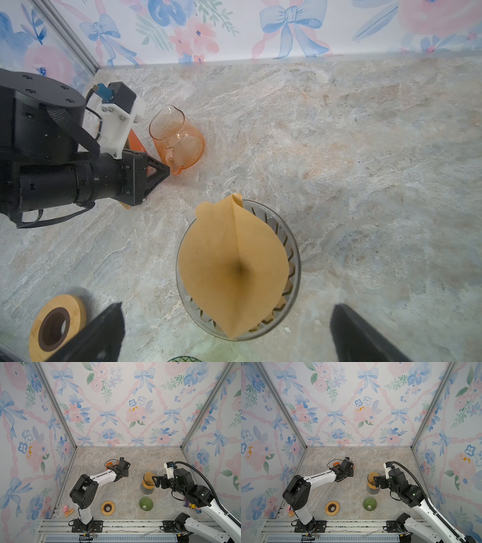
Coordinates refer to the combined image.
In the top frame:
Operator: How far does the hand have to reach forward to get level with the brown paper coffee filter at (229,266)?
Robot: 11.9 cm
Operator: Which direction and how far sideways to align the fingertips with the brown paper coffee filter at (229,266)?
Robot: right 0.3 cm
